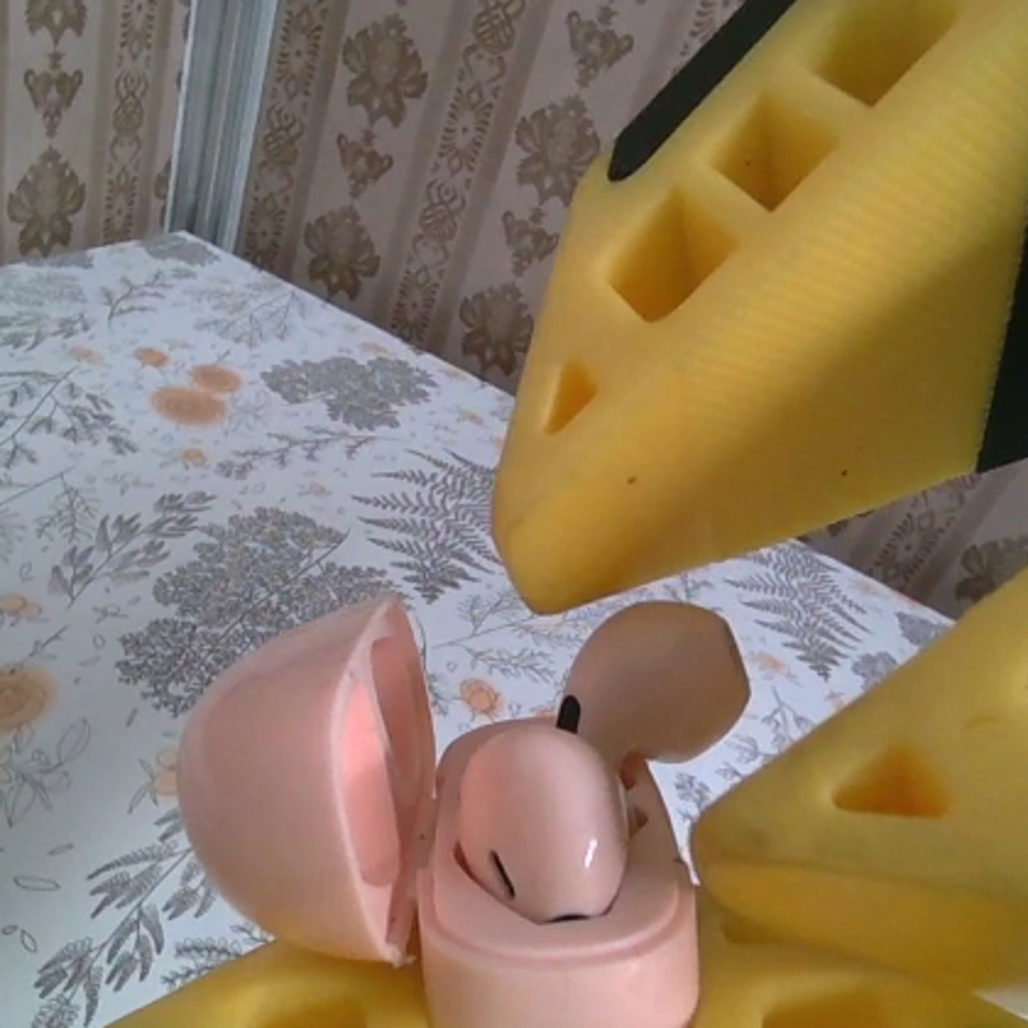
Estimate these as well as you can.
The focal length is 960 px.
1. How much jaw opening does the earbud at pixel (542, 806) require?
0.5 inches
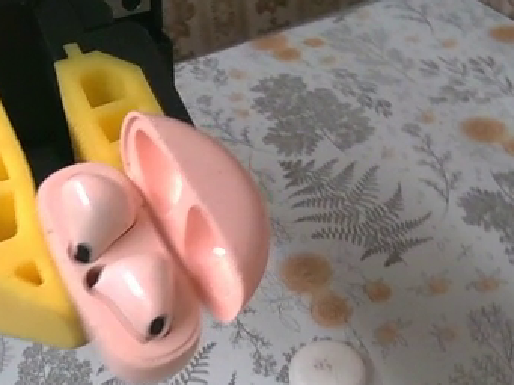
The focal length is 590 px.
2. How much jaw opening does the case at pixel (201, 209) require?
1.7 inches
